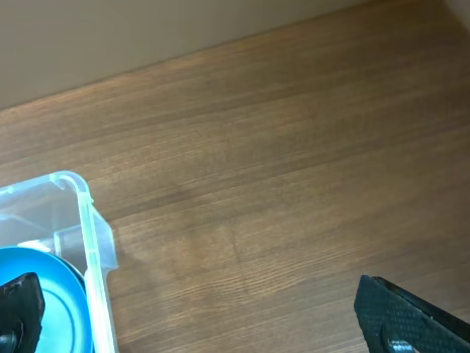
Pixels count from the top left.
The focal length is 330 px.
> Which way to the blue bowl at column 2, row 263 from the tool tip, left or right?
My answer: left.
> Find: distance between gripper tips and the container at column 35, row 214.
Around 33.7cm to the container at column 35, row 214.
> What's the approach distance from the fingertips to the blue bowl?
That'd be 21.9cm.
